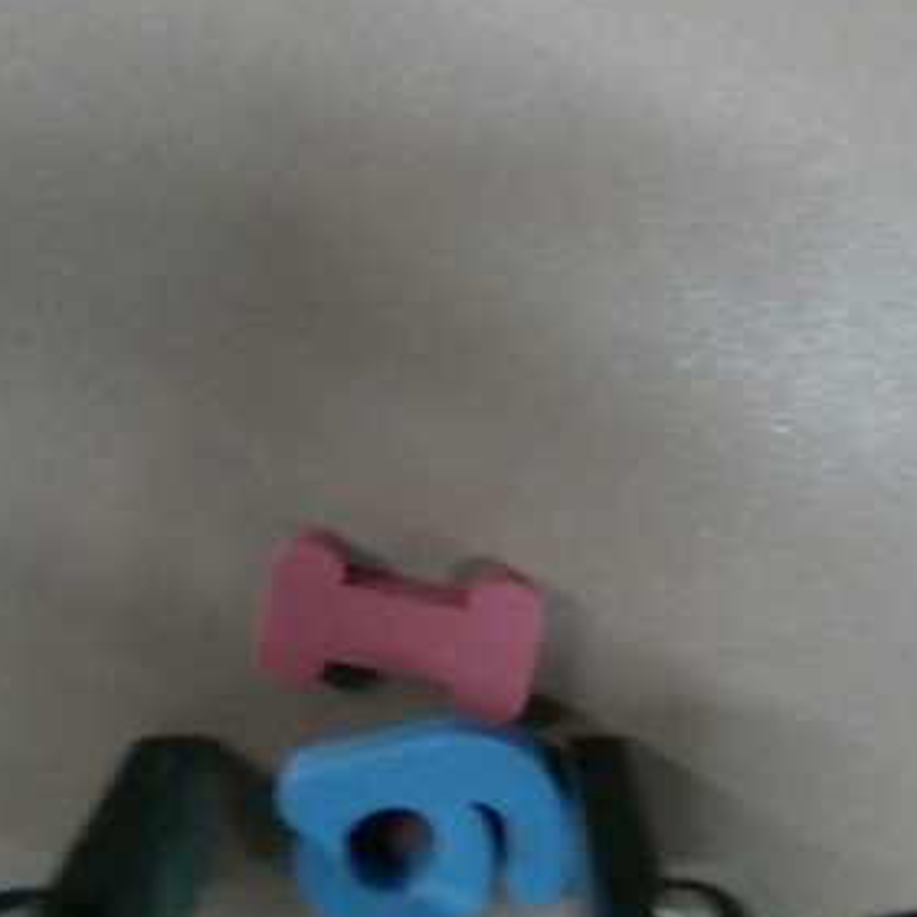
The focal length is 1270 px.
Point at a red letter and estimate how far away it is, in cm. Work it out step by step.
Location: (397, 630)
Endpoints: (268, 599), (538, 656)
Apparent span = √((538 − 268)² + (656 − 599)²) = 276 px
Physical span ≈ 3.0 cm
Depth = focal length × physical span ÷ apparent span = 1270 × 3.0 ÷ 276 = 13.8 cm
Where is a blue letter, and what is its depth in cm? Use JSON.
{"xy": [427, 830], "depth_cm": 14.6}
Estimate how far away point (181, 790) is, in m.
0.148
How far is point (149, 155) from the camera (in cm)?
14.6
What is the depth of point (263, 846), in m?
0.152
